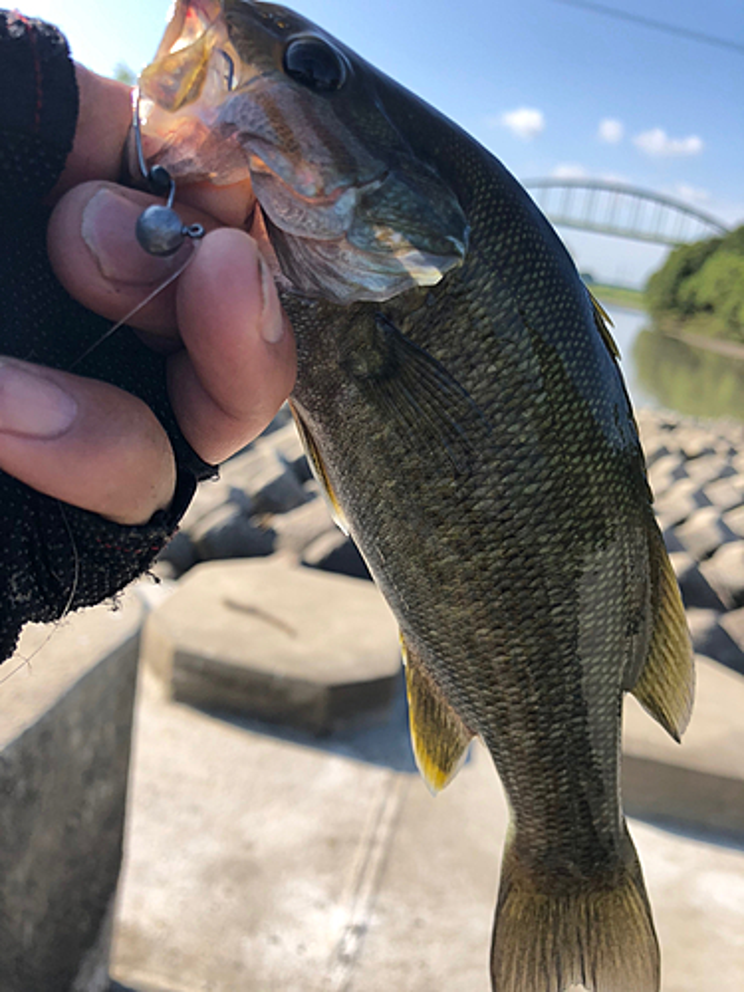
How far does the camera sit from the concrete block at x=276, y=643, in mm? 1563 mm
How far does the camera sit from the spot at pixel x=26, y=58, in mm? 580 mm
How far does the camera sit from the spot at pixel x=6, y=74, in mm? 575 mm
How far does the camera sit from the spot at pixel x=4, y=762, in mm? 798 mm
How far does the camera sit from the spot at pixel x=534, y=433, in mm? 667 mm
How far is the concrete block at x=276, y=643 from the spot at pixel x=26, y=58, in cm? 108.5 cm
